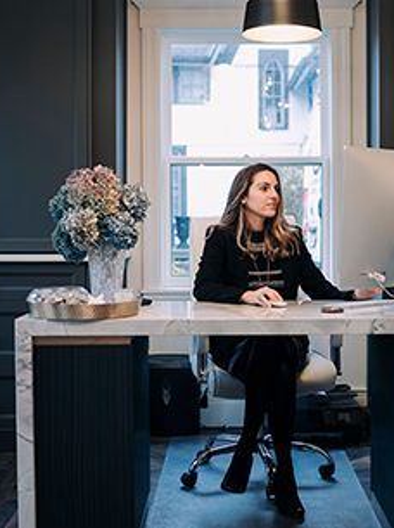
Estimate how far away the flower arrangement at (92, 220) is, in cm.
195.3
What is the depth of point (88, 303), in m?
1.981
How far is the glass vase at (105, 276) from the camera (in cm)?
201.6
